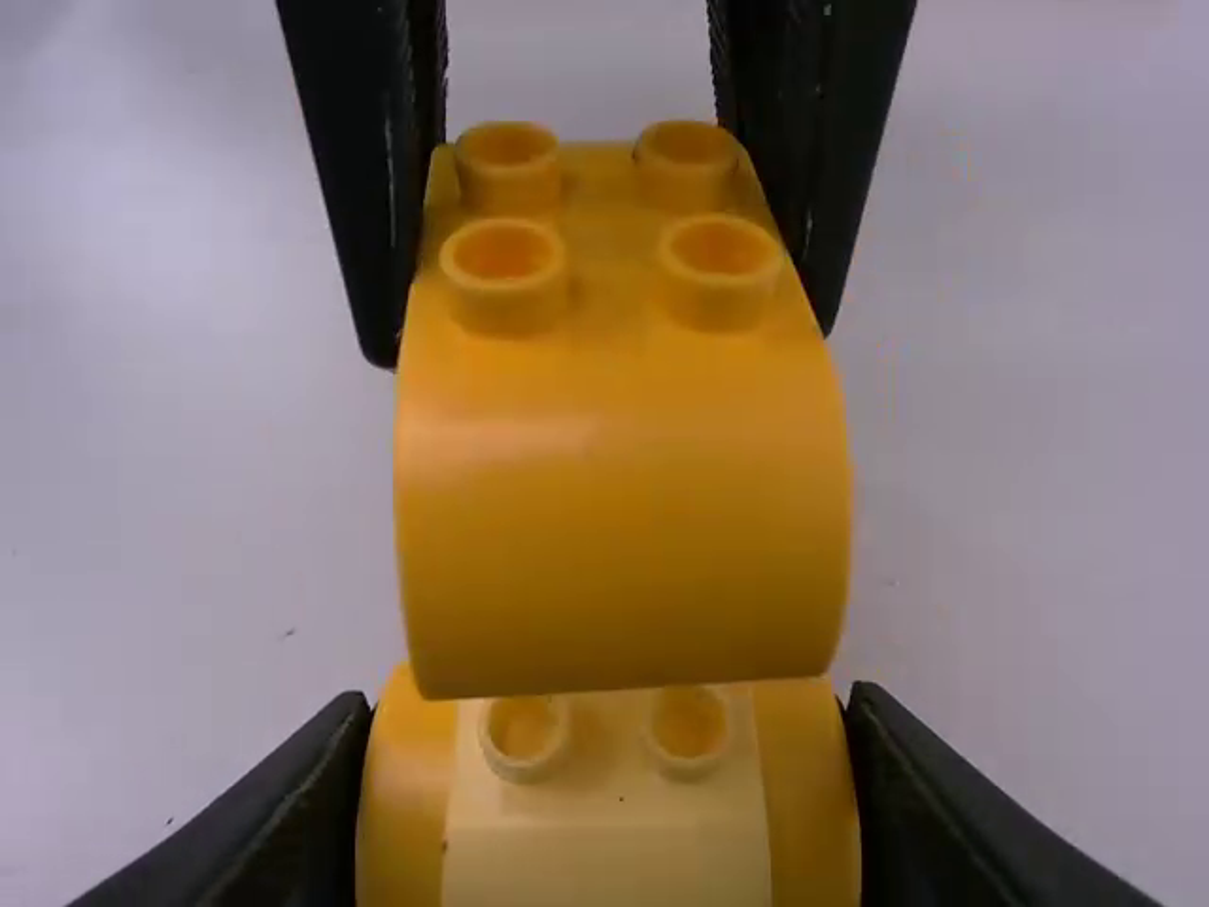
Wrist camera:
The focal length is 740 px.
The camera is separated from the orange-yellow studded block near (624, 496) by 5.3 cm.
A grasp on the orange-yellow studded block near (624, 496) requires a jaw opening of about 3.3 cm.
